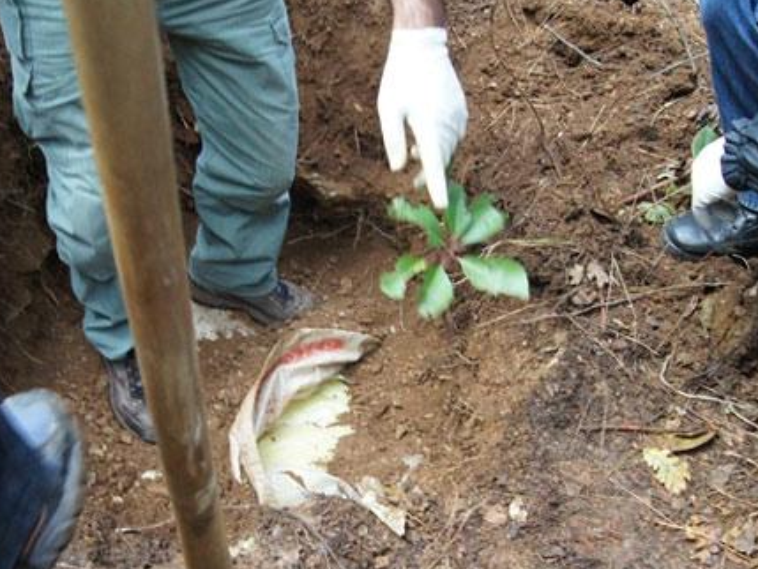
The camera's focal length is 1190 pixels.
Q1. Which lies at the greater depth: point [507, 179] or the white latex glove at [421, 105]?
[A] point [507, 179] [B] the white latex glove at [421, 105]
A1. [A] point [507, 179]

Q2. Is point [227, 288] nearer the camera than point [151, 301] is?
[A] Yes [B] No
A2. [B] No

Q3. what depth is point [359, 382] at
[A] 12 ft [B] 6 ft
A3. [B] 6 ft

